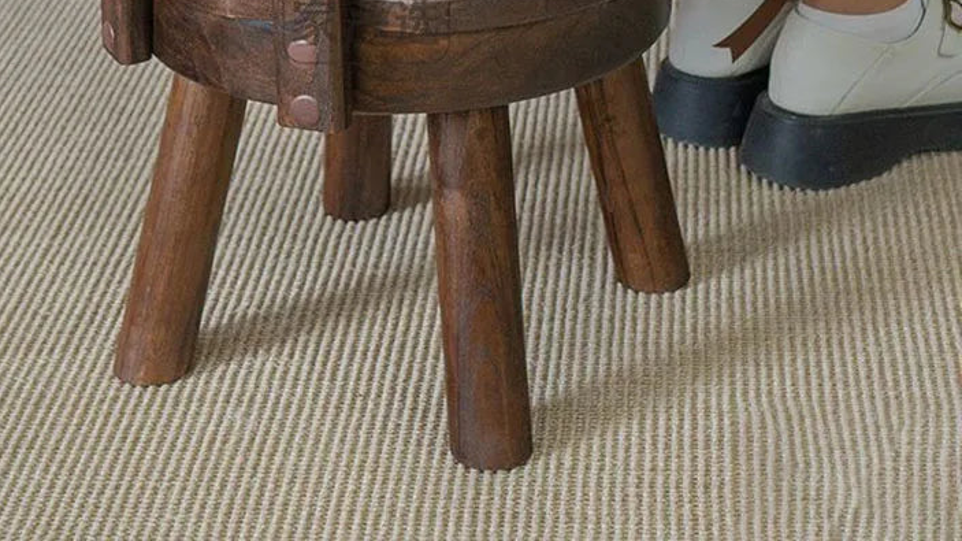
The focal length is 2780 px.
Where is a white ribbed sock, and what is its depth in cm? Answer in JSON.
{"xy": [872, 21], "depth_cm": 183.8}
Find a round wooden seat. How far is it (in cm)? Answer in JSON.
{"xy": [394, 18], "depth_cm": 144.8}
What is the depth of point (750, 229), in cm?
179.8
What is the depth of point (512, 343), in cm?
153.5
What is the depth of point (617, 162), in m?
1.662
